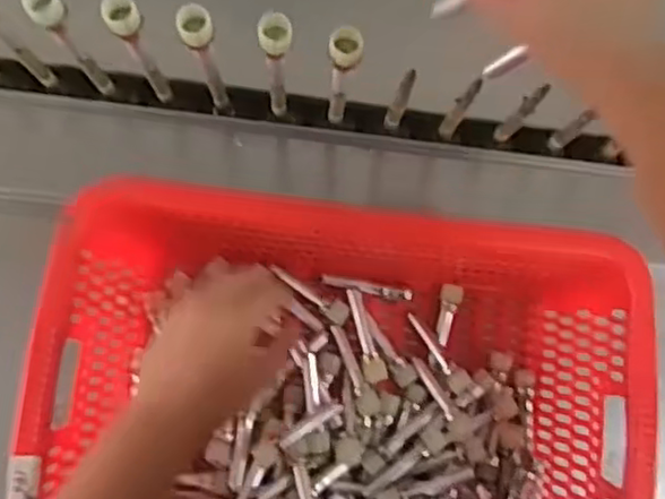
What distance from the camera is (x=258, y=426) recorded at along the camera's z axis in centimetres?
75.2

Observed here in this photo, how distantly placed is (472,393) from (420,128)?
0.908 ft

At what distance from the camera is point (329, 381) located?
77.6 cm

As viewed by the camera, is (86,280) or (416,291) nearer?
(86,280)

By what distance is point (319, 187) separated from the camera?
77.3 cm

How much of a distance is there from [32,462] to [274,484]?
231mm

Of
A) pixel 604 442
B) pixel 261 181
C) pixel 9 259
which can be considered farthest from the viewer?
pixel 9 259

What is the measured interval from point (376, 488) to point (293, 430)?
99 mm

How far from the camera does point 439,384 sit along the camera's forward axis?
77.4cm

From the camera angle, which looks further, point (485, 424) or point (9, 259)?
point (9, 259)

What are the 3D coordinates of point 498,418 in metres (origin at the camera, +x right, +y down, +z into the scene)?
(0.171, 0.172, 0.772)

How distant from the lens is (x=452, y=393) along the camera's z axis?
0.768m

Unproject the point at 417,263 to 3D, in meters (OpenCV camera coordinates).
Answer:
(0.089, 0.013, 0.774)

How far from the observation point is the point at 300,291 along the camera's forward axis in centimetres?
79.7

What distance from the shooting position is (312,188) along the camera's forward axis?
77.4 centimetres

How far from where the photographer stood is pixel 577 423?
28.72 inches

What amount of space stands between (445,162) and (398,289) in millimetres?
141

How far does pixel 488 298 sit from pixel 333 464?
230 millimetres

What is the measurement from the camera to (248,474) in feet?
2.409

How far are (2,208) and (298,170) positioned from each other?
1.381 feet

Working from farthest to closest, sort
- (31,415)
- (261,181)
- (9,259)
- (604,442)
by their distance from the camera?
1. (9,259)
2. (261,181)
3. (604,442)
4. (31,415)

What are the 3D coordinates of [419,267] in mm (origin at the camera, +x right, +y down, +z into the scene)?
(91, 18, 775)
